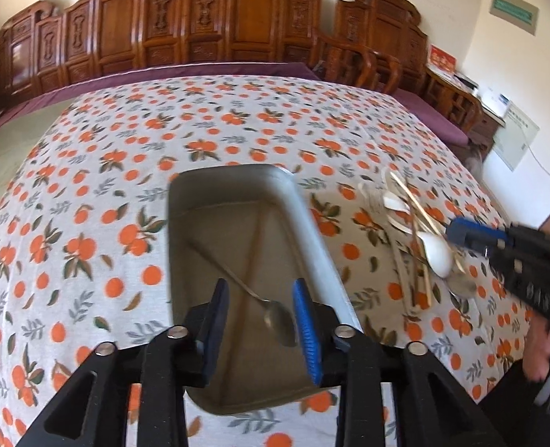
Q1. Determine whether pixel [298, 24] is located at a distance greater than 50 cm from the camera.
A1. Yep

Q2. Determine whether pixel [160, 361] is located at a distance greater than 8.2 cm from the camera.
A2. Nope

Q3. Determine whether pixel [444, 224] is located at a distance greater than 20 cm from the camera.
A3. Yep

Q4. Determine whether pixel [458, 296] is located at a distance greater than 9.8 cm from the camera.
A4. Yep

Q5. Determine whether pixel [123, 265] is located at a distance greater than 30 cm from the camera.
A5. Nope

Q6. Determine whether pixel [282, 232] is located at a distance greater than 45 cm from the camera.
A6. Nope

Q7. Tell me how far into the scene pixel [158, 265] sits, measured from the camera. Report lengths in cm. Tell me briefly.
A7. I'd estimate 21.5 cm.

